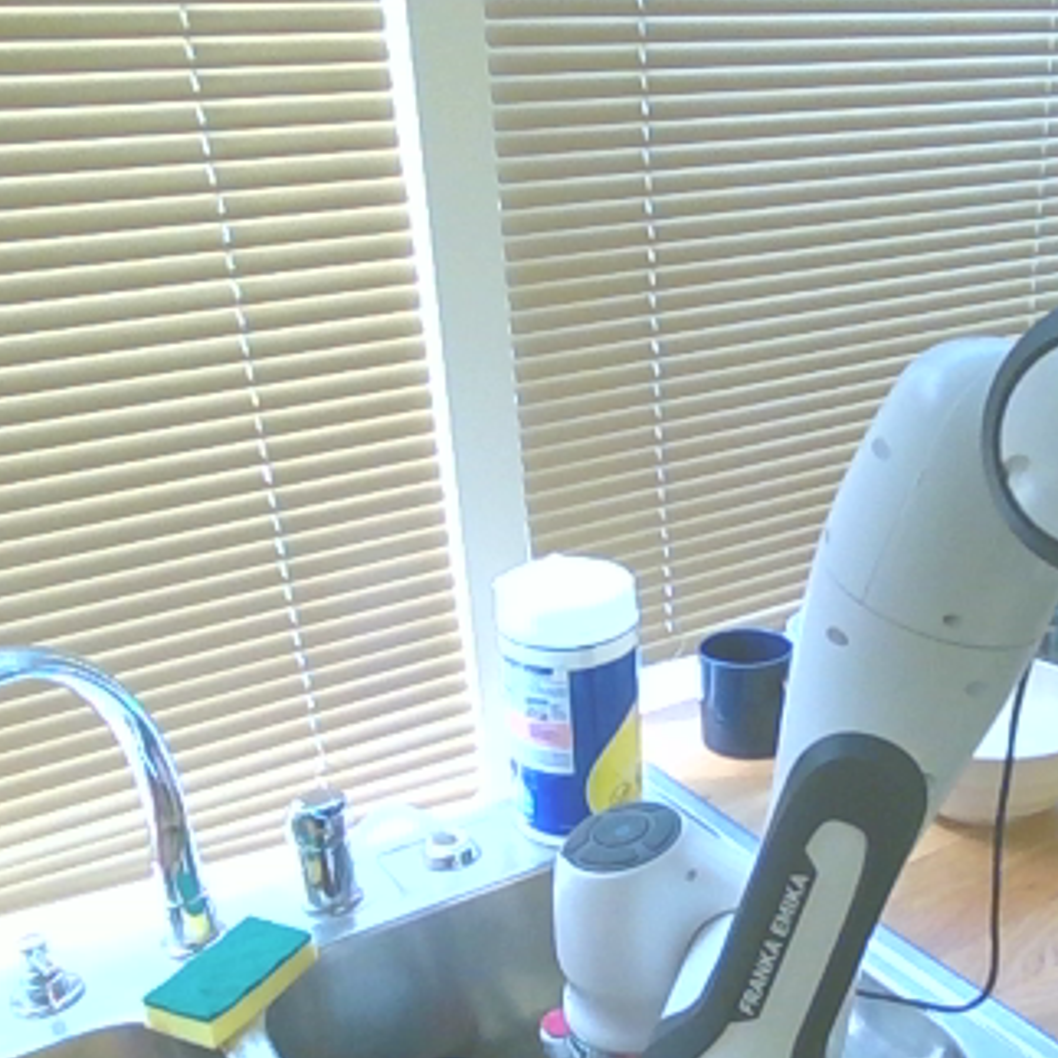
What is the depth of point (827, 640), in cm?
55.4
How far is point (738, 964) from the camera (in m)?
0.585
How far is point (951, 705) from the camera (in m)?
0.547
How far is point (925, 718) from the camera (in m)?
0.546
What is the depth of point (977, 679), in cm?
54.3
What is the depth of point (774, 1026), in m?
0.589
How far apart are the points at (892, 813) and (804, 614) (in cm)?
9.4
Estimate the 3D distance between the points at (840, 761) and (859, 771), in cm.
0.9
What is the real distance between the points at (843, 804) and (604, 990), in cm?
24.4
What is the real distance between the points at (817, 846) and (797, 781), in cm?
3.0
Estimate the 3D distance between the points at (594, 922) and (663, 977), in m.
0.053
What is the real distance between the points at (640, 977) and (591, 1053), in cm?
7.2
